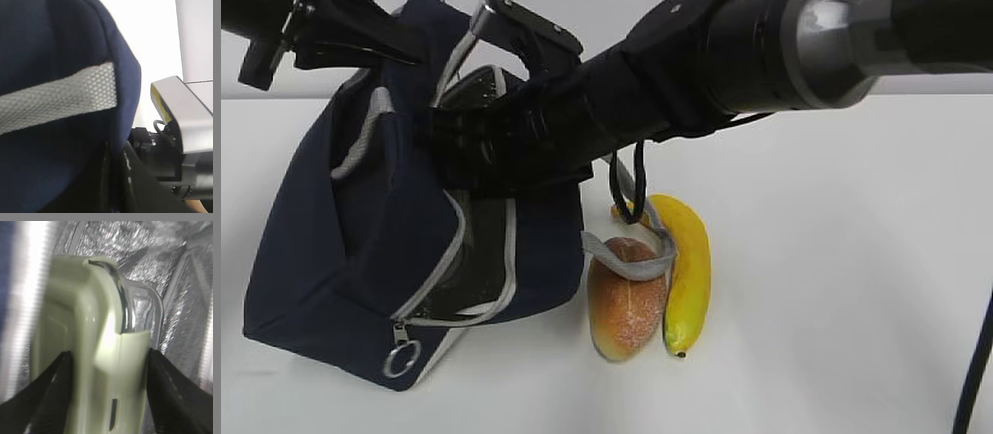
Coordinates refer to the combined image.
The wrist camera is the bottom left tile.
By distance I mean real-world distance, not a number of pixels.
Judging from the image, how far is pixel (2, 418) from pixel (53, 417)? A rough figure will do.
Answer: ~0.02 m
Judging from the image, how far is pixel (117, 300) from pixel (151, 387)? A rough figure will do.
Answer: ~0.05 m
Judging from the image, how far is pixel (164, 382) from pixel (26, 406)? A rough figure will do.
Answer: ~0.05 m
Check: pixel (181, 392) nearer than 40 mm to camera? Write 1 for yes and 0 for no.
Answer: 0
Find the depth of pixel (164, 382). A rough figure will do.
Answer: ~0.09 m
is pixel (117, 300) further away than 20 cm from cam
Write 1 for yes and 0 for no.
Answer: 0
